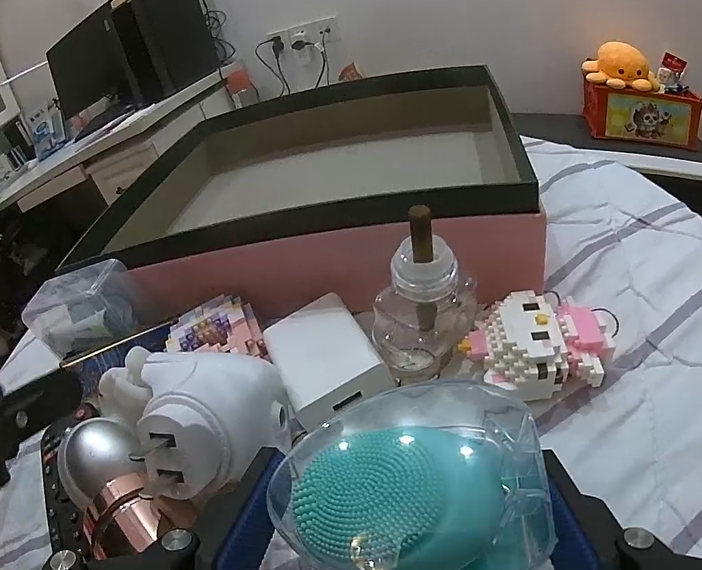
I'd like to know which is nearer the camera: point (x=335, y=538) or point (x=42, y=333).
Point (x=335, y=538).

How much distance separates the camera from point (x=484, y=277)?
Roughly 0.178m.

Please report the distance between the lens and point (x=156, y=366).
Roughly 0.147m.

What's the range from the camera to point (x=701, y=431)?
Roughly 0.107m.

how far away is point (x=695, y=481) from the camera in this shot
Roughly 0.095m.

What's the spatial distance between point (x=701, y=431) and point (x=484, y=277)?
Roughly 0.112m.

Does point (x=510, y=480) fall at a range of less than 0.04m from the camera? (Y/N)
N.

